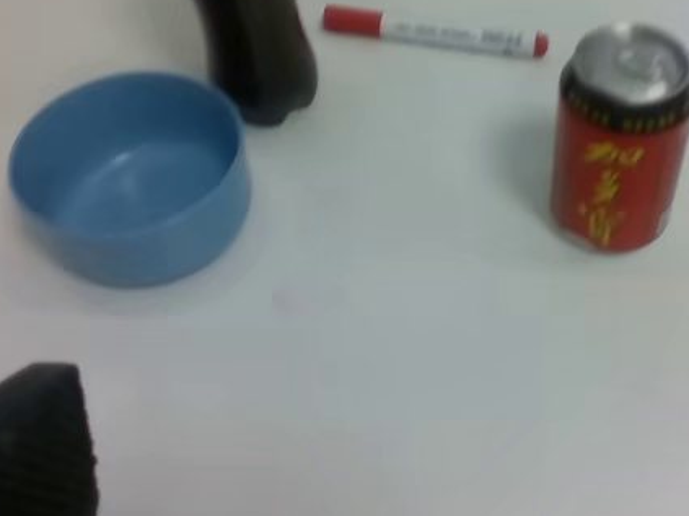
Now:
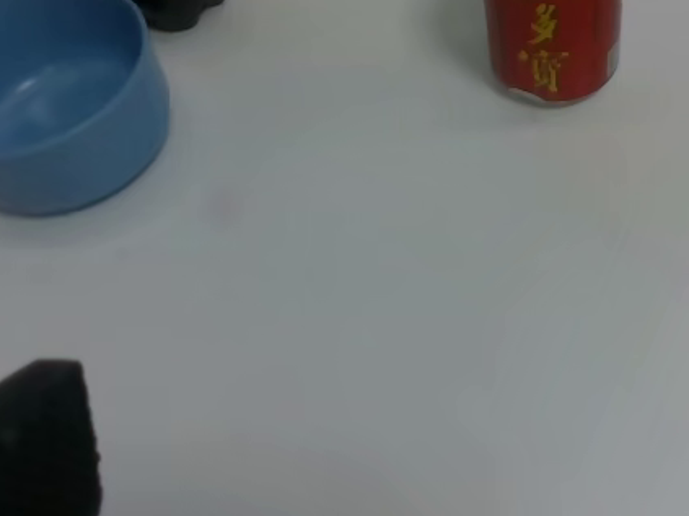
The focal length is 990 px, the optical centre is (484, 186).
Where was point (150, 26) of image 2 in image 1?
[244, 124]
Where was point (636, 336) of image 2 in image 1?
[652, 497]
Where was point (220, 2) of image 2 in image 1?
[308, 104]
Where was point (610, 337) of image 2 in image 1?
[628, 495]
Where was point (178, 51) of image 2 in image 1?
[263, 145]
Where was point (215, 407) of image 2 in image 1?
[253, 504]
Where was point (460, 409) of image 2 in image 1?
out of view
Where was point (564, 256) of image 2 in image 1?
[594, 406]
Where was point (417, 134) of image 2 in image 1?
[472, 263]
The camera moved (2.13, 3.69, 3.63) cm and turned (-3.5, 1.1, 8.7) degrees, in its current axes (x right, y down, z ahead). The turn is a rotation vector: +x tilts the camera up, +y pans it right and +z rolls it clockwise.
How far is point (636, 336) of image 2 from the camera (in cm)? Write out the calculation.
In image 1: (652, 497)
Lens distortion: small
Without the rotation = (652, 497) rotated by (3.5, -1.1, -8.7) degrees = (670, 404)
Disparity in y = 404 − 336 = 68 px
Pixels from centre = 404 − 186 = 218 px
Depth = (focal length × move down − pixels from centre × move ahead) ÷ disparity = (990 × 3.69 − 218 × 3.63) ÷ 68 = (3653.1 − 791.34) ÷ 68 = 2861.76 ÷ 68 = 42.1 cm
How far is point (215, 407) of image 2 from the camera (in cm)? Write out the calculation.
In image 1: (253, 504)
Lens distortion: small
Without the rotation = (253, 504) rotated by (3.5, -1.1, -8.7) degrees = (283, 472)
Disparity in x = 283 − 215 = 68 px
Pixels from centre = 283 − 484 = -201 px
Depth = (focal length × move right − pixels from centre × move ahead) ÷ disparity = (990 × 2.13 − (-201) × 3.63) ÷ 68 = (2108.7 − (-729.63)) ÷ 68 = 2838.33 ÷ 68 = 41.7 cm
